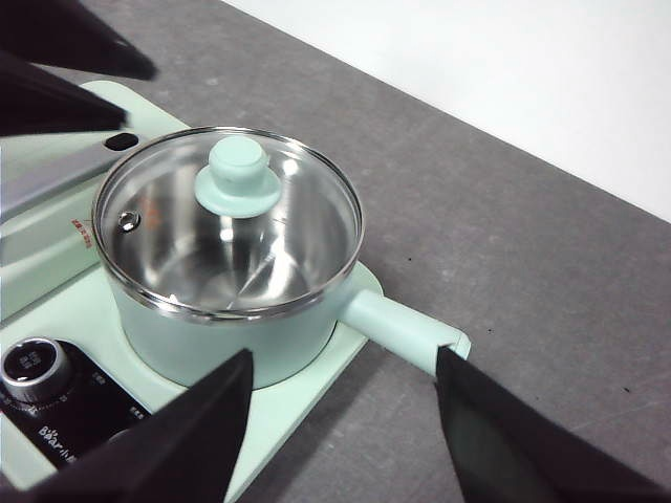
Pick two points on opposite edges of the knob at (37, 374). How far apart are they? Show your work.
Physical span ≈ 3.8 cm
Edge pixels: (21, 340), (48, 398)
Apparent span = √((48 − 21)² + (398 − 340)²) = 64 px
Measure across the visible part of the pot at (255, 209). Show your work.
Physical span ≈ 16.8 cm
Edge pixels: (269, 132), (288, 375)
Apparent span = √((288 − 269)² + (375 − 132)²) = 244 px
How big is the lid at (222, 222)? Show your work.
Physical span ≈ 15.4 cm
Edge pixels: (93, 226), (362, 219)
Apparent span = √((362 − 93)² + (226 − 219)²) = 269 px
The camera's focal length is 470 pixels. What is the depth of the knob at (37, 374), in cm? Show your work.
Depth = focal length × physical span ÷ apparent span = 470 × 3.8 ÷ 64 = 27.9 cm
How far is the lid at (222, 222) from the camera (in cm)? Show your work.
Depth = focal length × physical span ÷ apparent span = 470 × 15.4 ÷ 269 = 26.9 cm
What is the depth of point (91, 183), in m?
0.335
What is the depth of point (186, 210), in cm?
29.1
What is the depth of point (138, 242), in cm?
27.8
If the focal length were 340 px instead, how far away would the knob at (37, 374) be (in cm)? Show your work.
Depth = focal length × physical span ÷ apparent span = 340 × 3.8 ÷ 64 = 20.2 cm
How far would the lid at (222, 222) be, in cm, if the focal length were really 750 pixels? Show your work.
Depth = focal length × physical span ÷ apparent span = 750 × 15.4 ÷ 269 = 42.9 cm
